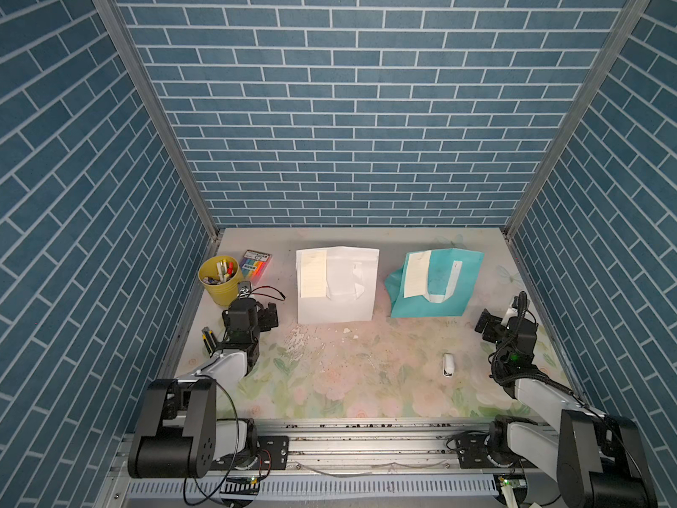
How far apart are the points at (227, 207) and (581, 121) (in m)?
1.187
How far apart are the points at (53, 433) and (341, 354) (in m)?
0.630
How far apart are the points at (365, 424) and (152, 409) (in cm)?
54.7
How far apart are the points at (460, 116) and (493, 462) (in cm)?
91.6
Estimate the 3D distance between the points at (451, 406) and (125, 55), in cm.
121.7
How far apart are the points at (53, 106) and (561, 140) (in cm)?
126.2
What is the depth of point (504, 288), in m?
1.082
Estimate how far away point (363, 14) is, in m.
0.726
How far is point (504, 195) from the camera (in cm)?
114.8
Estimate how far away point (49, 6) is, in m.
0.571
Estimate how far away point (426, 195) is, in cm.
114.2
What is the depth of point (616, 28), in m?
0.748
